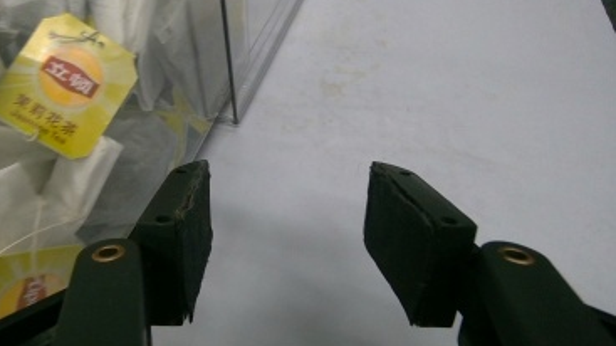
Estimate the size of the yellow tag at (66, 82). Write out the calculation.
Real size ≈ 3.2 cm
Endpoints: (32, 136), (98, 33)
Size in the image = √((98 - 32)² + (136 - 33)²) = 122 px
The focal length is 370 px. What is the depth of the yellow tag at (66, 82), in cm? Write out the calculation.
Distance from the camera = focal length × real size / size in the image = 370 × 3.2 / 122 = 9.7 cm
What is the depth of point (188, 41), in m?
0.125
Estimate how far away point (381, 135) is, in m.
0.167
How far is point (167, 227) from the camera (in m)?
0.069
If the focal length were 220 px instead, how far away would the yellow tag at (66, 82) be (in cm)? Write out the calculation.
Distance from the camera = focal length × real size / size in the image = 220 × 3.2 / 122 = 5.8 cm
